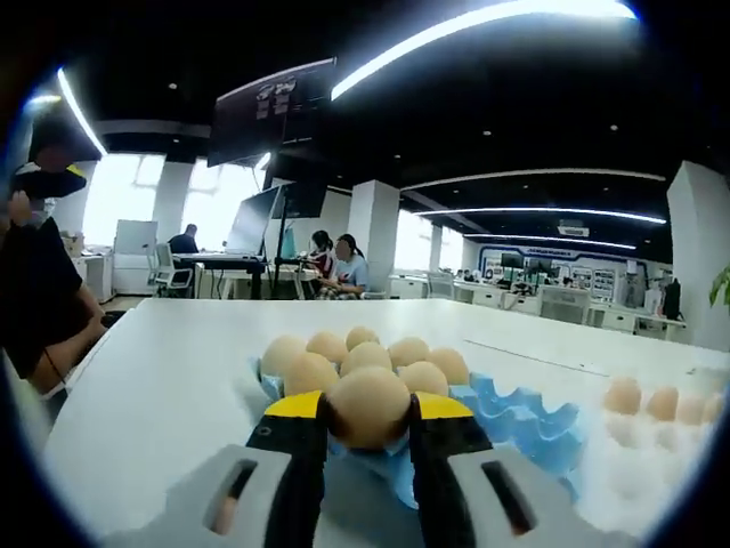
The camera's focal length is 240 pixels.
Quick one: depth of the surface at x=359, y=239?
Looks like 15.0 feet.
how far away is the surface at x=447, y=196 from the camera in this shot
About 15.9 feet.
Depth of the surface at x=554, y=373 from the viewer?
The camera is 0.8 feet from the surface at x=554, y=373.
